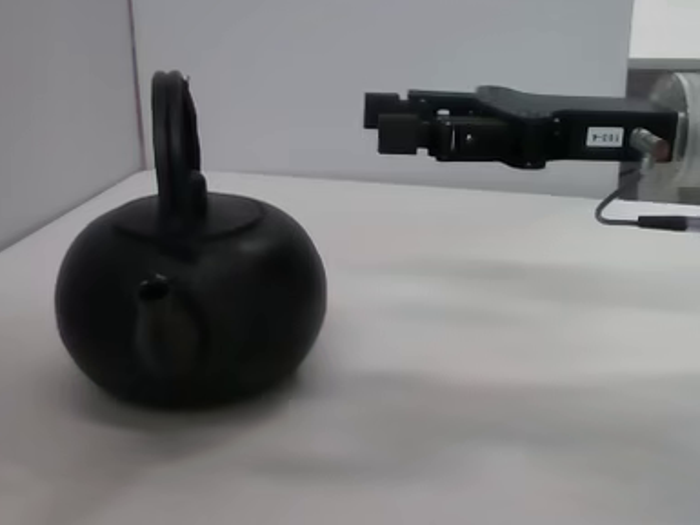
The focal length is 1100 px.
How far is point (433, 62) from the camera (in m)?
0.87
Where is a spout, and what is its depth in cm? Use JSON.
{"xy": [170, 344], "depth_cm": 49.6}
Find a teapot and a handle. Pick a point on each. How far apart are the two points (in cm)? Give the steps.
Teapot: pixel (190, 291), depth ≈ 50.3 cm
Handle: pixel (173, 108), depth ≈ 51.8 cm
Offset across the image ≈ 8.6 cm
Depth offset = 51.8 − 50.3 = 1.5 cm
Straight-line distance = √(offset across the image² + depth offset²) = √(8.6² + 1.5²) = 8.7 cm
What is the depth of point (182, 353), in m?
0.50
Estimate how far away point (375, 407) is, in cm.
55.0
